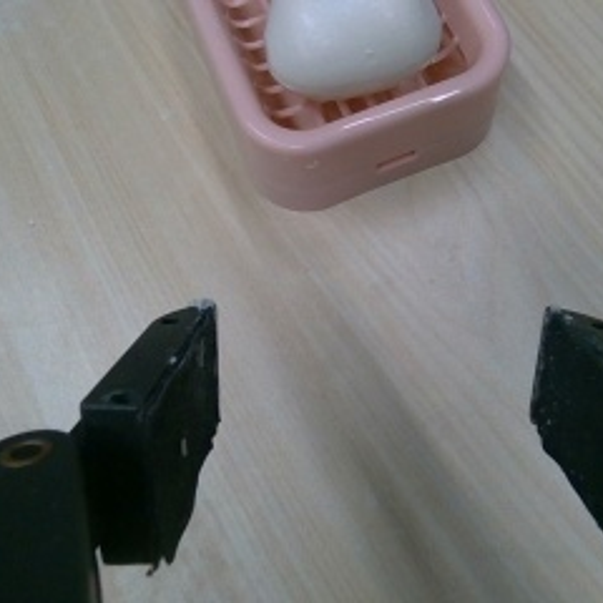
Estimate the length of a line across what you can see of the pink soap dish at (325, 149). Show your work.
Actual span ≈ 7.9 cm
Opposite edges: (229, 105), (493, 105)
Span in the image = 493 - 229 = 264 px
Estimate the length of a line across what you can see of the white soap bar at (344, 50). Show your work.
Actual span ≈ 4.8 cm
Opposite edges: (267, 50), (435, 50)
Span in the image = 435 - 267 = 168 px
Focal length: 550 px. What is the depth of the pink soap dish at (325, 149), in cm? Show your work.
Depth = focal length · actual span / span in the image = 550 · 7.9 / 264 = 16.5 cm
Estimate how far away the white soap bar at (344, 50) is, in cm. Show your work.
Depth = focal length · actual span / span in the image = 550 · 4.8 / 168 = 15.7 cm
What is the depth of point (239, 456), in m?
0.160
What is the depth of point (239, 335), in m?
0.170
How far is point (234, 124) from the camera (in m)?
0.165
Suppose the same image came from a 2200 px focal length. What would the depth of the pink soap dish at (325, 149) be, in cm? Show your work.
Depth = focal length · actual span / span in the image = 2200 · 7.9 / 264 = 65.8 cm
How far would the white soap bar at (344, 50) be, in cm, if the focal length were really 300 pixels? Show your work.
Depth = focal length · actual span / span in the image = 300 · 4.8 / 168 = 8.6 cm
